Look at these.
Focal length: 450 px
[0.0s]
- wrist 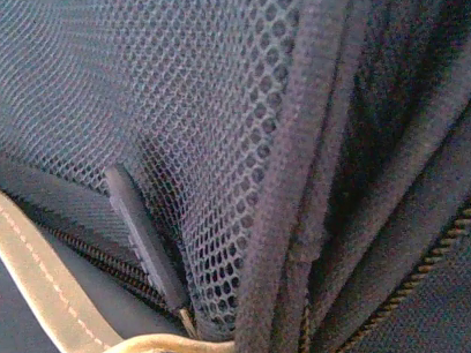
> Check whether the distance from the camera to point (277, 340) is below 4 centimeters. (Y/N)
N
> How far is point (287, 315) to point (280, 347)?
About 0.6 centimeters
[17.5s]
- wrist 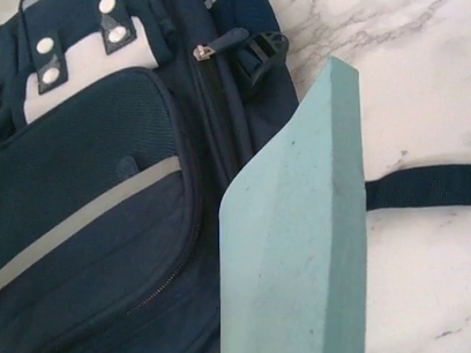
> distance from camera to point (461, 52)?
About 28.7 centimeters
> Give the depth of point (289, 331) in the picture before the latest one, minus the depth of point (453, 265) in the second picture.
-18.2 centimeters
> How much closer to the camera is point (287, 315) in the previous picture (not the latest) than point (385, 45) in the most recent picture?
25.0 centimeters
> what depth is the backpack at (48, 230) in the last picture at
About 28.2 centimeters
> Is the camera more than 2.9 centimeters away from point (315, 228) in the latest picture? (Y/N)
Y
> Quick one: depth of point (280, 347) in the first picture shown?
About 6.6 centimeters
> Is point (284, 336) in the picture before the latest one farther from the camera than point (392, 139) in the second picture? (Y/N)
N
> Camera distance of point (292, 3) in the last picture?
About 36.7 centimeters
